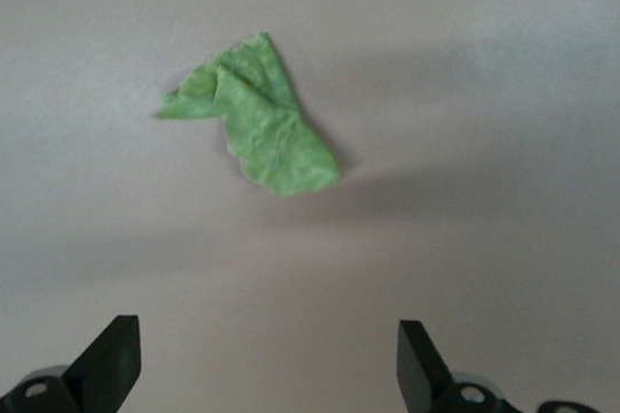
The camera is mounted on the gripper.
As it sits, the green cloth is 27 mm tall.
